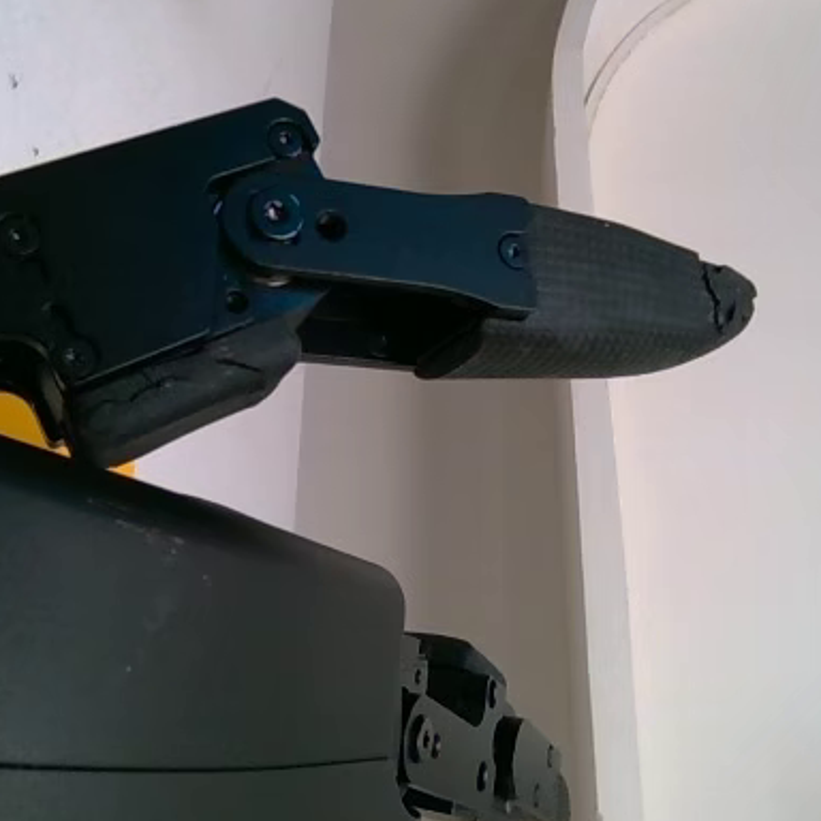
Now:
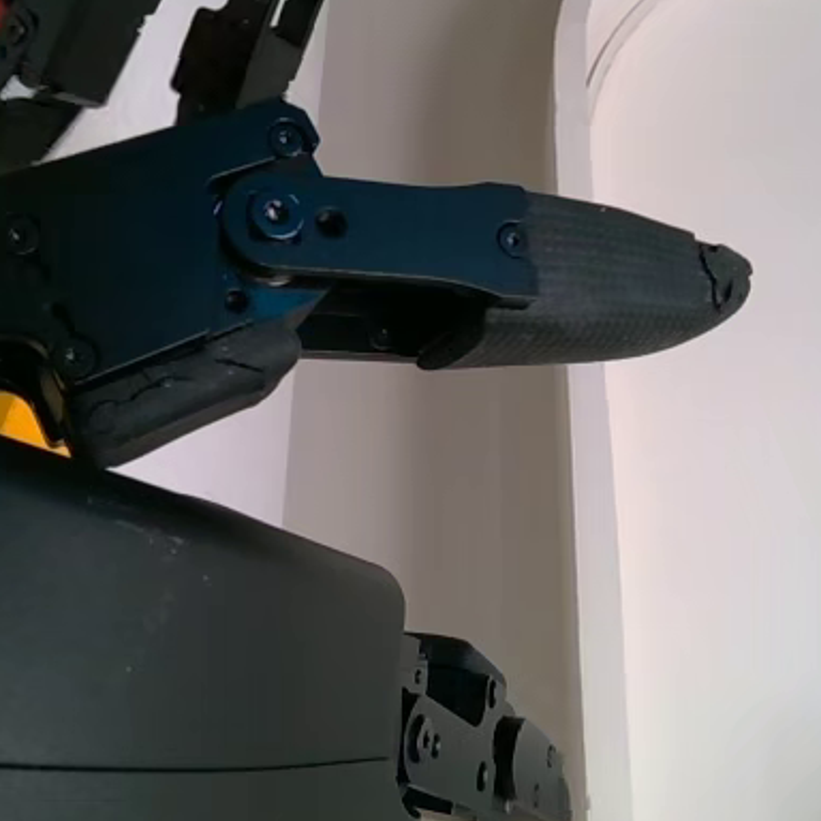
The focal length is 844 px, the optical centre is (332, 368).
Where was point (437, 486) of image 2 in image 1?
[443, 500]
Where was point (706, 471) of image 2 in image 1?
[708, 485]
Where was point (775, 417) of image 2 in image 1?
[775, 432]
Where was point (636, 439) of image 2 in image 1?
[638, 453]
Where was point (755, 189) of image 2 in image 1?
[752, 207]
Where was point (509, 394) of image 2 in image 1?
[514, 409]
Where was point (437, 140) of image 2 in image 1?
[438, 159]
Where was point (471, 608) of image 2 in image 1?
[478, 622]
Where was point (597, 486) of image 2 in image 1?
[602, 500]
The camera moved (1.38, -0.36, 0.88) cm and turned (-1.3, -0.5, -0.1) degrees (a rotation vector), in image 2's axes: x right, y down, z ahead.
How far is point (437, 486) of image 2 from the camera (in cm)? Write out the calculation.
In image 1: (443, 500)
Lens distortion: small
Corrected for the turn = (443, 500) rotated by (1.3, 0.5, 0.1) degrees = (450, 481)
Disparity in x = 450 - 437 = 13 px
Pixels from centre = 450 - 332 = 118 px
Depth = (focal length * move right - pixels from centre * move ahead) / disparity = (844 * 1.38 - 118 * 0.88) / 13 = (1164.72 - 103.84) / 13 = 1060.88 / 13 = 81.6 cm
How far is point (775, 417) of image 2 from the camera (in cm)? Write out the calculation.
In image 1: (775, 432)
Lens distortion: small
Corrected for the turn = (775, 432) rotated by (1.3, 0.5, 0.1) degrees = (784, 414)
Disparity in x = 784 - 775 = 9 px, too small to triangulate
Estimated depth ≈ 88.8 cm
